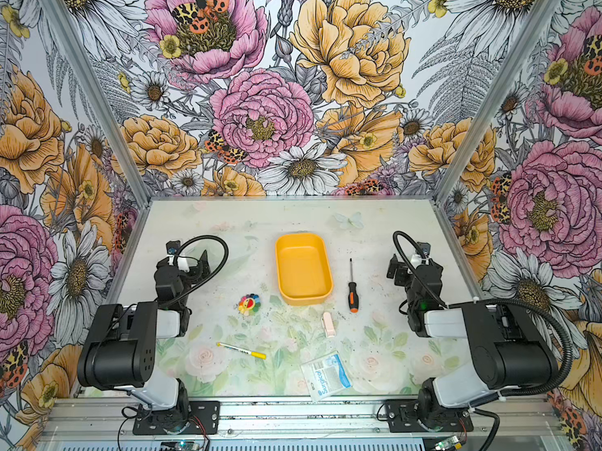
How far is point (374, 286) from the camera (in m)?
0.99
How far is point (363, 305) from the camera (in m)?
0.95
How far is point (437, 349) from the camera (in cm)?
86.1
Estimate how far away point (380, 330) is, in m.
0.90
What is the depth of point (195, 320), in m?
0.91
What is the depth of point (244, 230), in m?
1.14
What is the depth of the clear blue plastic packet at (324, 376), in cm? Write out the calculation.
Opposite edges: (305, 383), (344, 369)
Physical size ≈ 11.0 cm
Size in pixels = sqrt((344 - 305)^2 + (383 - 369)^2) = 41 px
Focal length ≈ 310 px
Depth = focal length * physical size / size in pixels = 310 * 11.0 / 41 = 83.2 cm
